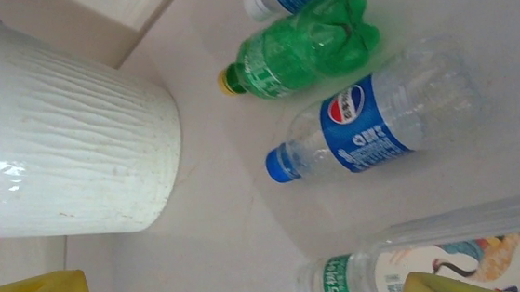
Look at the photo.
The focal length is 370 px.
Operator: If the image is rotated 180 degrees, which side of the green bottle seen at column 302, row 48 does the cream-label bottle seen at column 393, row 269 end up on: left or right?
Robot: Left.
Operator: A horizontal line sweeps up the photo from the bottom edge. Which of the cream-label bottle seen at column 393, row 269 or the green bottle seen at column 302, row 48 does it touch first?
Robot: The cream-label bottle.
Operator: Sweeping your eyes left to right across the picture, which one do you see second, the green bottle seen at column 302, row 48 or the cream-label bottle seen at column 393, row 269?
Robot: The cream-label bottle.
